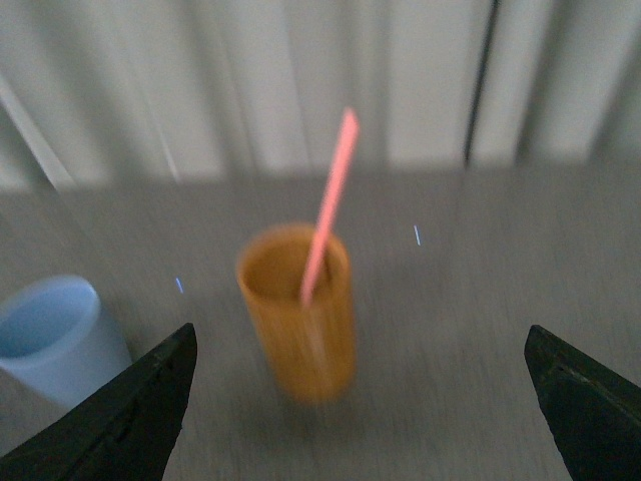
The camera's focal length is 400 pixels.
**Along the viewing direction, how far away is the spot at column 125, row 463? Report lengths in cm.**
7 centimetres

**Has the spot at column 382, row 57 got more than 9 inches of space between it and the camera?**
yep

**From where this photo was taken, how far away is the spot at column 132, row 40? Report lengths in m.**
0.48 metres

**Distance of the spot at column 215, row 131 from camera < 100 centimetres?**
yep

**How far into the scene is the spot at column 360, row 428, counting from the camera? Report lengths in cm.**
34 centimetres

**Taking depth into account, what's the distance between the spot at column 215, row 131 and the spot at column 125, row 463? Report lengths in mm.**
560 millimetres

